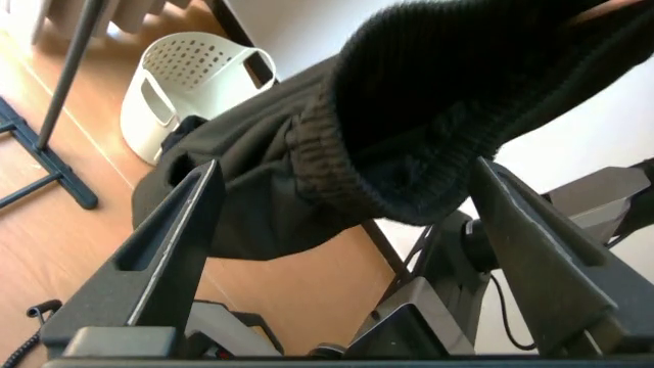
Query: I need to know which is nearer the camera, pixel x=416, y=295 or pixel x=563, y=147.
Result: pixel x=416, y=295
Query: Depth check: which is nearer the camera, pixel x=568, y=164 or pixel x=464, y=350?
Result: pixel x=464, y=350
Query: Can you measure pixel x=274, y=279 to pixel x=568, y=164? (in inches) Number only.
Result: 44.7
Query: camera to pixel x=296, y=305 distance pls
(in inches) Number only.
Result: 51.5
Query: Tell me the distance from the viewpoint to pixel x=274, y=279. (in inches) Number only.
Result: 50.4
